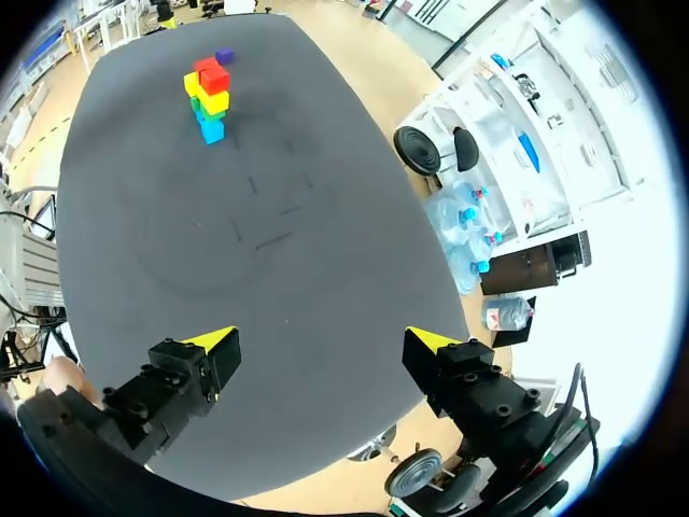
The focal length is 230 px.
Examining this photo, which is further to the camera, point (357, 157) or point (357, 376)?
point (357, 157)

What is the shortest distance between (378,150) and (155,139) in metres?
0.418

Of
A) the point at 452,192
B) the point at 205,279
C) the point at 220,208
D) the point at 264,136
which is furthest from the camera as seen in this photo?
the point at 452,192

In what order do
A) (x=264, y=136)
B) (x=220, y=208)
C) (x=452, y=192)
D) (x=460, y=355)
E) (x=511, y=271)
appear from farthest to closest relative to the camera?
(x=511, y=271), (x=452, y=192), (x=264, y=136), (x=220, y=208), (x=460, y=355)

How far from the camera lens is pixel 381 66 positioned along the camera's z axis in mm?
1727

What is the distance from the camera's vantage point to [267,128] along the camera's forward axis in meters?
0.340

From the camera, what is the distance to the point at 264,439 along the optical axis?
0.770 ft

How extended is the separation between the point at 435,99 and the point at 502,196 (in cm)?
76.8

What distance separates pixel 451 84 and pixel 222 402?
5.692 feet

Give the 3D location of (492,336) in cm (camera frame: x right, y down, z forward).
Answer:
(132.1, 69.7, 142.7)

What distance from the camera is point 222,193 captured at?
0.965 feet

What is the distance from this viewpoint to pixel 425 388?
3.08 inches

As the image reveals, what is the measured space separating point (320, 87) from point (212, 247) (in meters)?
0.397

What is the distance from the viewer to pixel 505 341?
1314 mm

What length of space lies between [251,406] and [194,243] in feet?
0.773

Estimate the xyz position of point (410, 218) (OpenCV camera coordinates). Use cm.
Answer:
(14.7, -6.2, 40.1)

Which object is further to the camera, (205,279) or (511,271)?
(511,271)

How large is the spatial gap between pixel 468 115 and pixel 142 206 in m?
1.565

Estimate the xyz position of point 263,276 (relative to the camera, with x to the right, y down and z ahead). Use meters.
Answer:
(-0.090, 0.033, 0.293)

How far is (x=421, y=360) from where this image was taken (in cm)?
8.7

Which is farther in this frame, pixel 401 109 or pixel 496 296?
pixel 401 109

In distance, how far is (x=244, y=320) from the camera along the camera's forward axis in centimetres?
27.2

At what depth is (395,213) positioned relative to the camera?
39.0 cm
